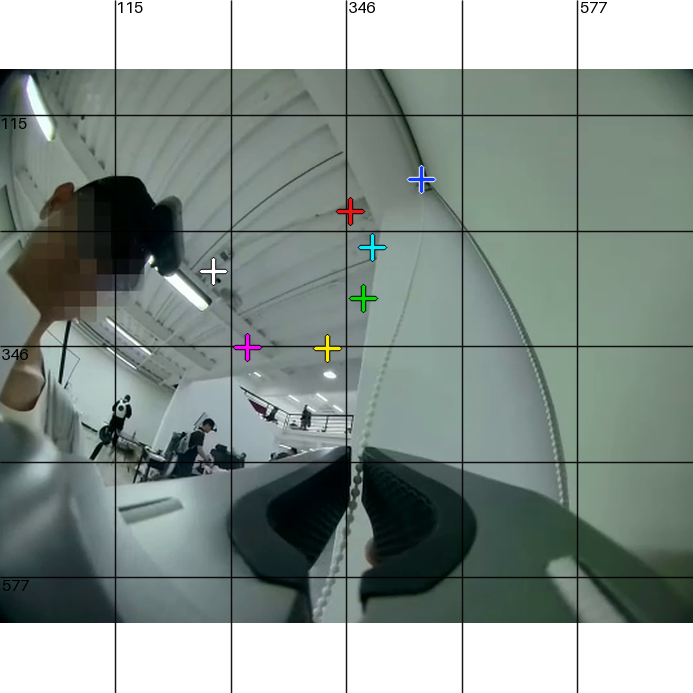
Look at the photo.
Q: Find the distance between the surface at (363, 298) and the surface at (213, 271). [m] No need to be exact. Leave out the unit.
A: 1.4
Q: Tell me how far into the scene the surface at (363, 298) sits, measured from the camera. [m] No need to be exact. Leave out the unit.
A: 1.6
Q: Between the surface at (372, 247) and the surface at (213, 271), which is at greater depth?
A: surface at (213, 271)
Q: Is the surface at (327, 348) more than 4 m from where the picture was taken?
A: No.
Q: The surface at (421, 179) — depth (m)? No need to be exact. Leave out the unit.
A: 0.6
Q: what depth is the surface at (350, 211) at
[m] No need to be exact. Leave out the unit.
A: 1.1
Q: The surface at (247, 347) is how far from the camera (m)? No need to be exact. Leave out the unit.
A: 2.6
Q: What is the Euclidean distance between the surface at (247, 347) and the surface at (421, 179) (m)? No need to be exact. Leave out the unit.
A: 2.7
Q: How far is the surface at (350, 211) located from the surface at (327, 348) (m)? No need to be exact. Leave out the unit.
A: 1.3
